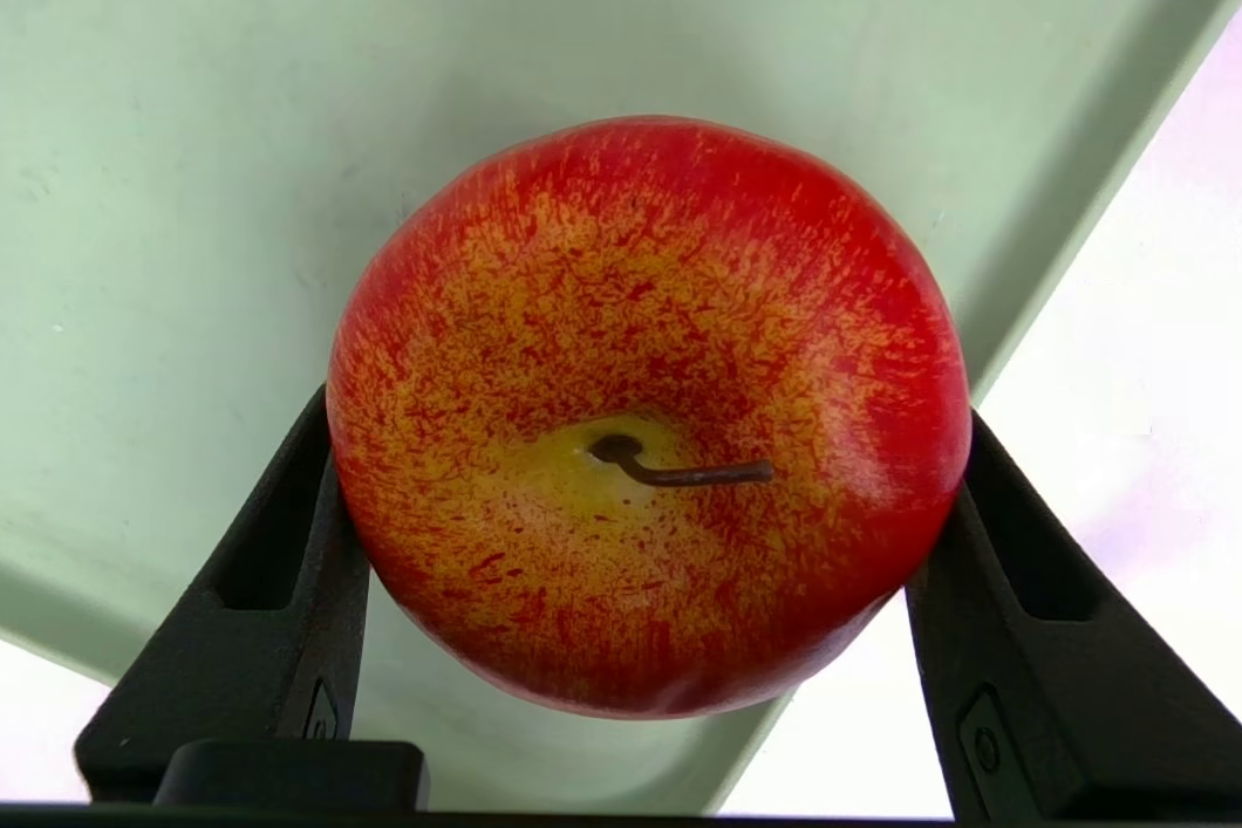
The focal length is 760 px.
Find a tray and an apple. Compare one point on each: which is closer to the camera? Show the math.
Tray: pixel (122, 164), depth ≈ 14.7 cm
Apple: pixel (648, 384), depth ≈ 7.9 cm
Comparison: 7.9 < 14.7
Closer: apple
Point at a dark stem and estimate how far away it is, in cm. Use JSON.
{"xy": [616, 449], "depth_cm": 8.2}
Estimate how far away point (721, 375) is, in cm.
7.8
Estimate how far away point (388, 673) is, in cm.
17.1
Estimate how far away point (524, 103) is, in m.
0.140
